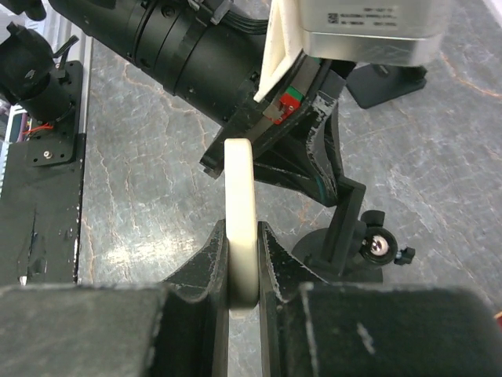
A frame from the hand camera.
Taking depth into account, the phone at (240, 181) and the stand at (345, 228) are 10.8 centimeters apart.
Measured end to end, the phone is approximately 6.9 centimeters.
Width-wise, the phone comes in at 1.2 centimeters.
